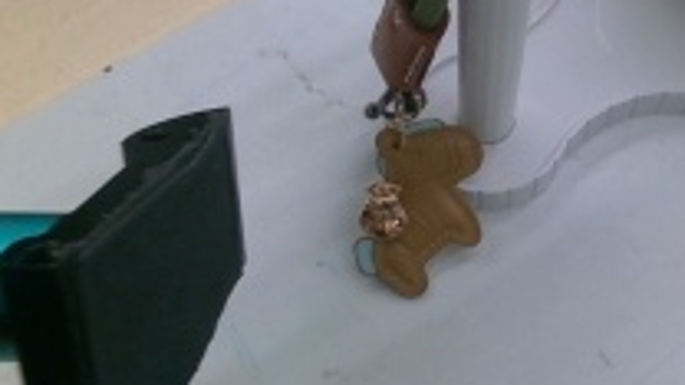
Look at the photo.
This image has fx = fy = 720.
pixel column 410, row 18 z distance from camera ... 17.9 centimeters.
pixel column 548, row 123 or pixel column 37, row 11 in front ... Pixel column 548, row 123.
the brown charm seen at column 423, row 208 distance to camera ... 23.3 centimeters.
camera-to-pixel column 673, row 47 distance ... 24.4 centimeters.
